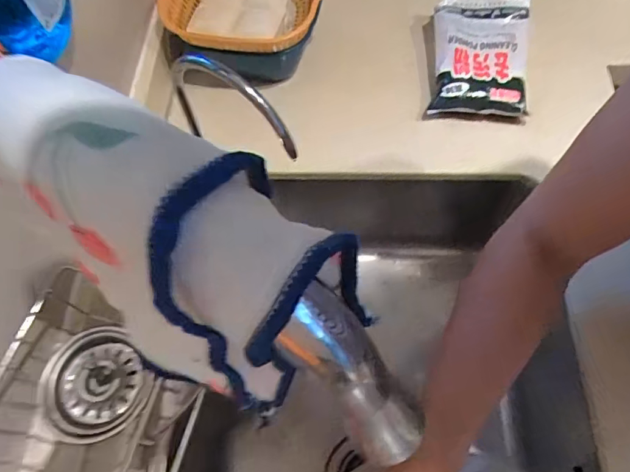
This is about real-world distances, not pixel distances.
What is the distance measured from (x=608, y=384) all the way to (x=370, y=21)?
0.615 m

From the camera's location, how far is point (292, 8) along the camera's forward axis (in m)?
0.612

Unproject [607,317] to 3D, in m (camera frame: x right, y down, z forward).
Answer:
(0.283, 0.079, 0.443)

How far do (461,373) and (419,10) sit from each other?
64.5cm

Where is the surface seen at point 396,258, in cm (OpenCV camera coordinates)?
(12.3, 3.3, 69.4)

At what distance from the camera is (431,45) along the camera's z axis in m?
0.695

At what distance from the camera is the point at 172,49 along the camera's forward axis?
0.572 m

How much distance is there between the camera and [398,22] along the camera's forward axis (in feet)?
2.508

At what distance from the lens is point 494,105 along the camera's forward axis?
0.558m

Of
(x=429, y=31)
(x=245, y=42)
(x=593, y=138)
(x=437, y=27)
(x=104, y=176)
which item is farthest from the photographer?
(x=429, y=31)

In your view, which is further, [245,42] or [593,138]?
[245,42]

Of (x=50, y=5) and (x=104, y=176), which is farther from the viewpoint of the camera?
(x=50, y=5)

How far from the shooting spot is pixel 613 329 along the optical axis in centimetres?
44.0

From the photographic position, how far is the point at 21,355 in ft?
1.090

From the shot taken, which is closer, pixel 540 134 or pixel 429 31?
pixel 540 134

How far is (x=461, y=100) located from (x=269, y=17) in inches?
10.31

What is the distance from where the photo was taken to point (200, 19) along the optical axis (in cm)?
57.3

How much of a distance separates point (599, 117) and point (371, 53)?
0.548 m

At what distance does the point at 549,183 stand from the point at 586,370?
20.6 cm

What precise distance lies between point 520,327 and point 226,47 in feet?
1.399

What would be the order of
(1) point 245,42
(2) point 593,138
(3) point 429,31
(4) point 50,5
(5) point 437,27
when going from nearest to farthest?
(2) point 593,138, (4) point 50,5, (1) point 245,42, (5) point 437,27, (3) point 429,31

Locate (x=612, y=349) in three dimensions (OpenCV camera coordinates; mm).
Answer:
(284, 108, 438)

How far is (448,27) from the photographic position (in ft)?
1.921
